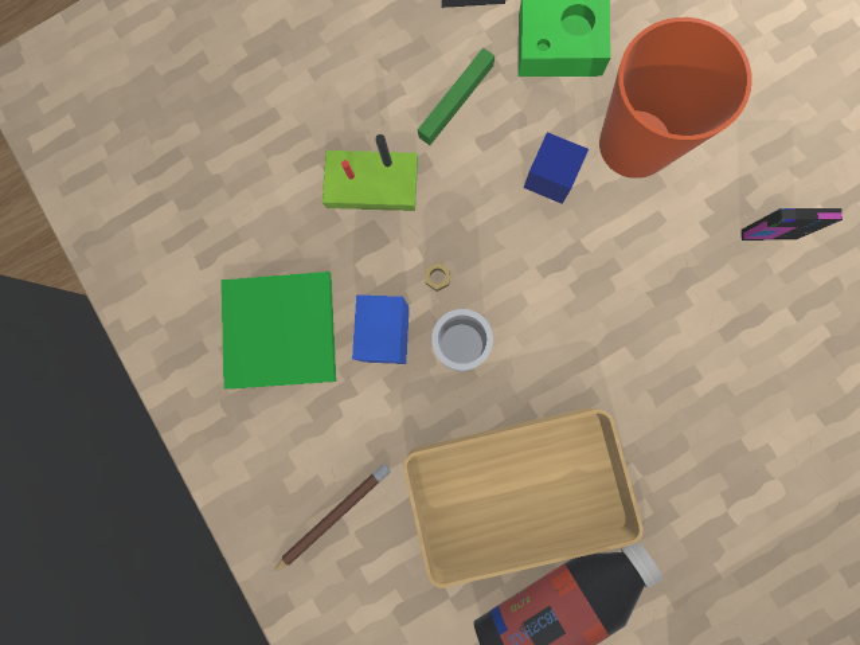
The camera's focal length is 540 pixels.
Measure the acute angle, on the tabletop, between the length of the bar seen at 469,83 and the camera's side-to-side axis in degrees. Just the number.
52

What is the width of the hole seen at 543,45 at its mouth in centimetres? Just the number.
1.1

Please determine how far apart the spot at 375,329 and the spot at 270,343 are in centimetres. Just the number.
10.2

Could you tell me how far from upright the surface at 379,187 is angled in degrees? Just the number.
90

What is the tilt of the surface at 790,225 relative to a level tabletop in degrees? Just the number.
88

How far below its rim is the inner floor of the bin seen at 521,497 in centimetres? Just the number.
3.2

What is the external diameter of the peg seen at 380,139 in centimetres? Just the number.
0.8

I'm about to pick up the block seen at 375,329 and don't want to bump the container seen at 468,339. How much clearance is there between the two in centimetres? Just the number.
2.3

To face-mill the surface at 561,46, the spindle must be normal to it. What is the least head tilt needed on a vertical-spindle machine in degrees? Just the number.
0

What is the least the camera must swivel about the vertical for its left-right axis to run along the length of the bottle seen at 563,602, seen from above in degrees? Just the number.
32

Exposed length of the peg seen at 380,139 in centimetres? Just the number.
4.3

